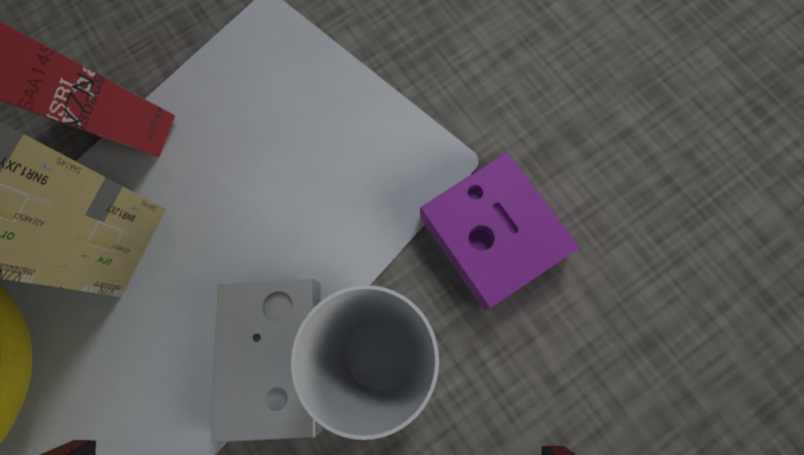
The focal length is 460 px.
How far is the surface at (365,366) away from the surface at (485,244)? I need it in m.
0.11 meters.
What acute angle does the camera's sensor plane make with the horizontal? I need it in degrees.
14°.
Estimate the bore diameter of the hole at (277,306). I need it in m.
0.02 meters.
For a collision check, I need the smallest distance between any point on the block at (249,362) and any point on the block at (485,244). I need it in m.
0.08 meters.
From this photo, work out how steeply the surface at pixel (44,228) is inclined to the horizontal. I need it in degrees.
90°.
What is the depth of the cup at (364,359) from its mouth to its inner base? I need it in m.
0.09 meters.
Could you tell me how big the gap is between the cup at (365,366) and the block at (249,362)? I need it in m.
0.01 meters.
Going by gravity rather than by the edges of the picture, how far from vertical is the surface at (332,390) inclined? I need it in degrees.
6°.
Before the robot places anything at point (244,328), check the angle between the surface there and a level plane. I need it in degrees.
0°.
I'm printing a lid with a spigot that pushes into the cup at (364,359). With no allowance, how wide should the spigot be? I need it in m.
0.06 meters.
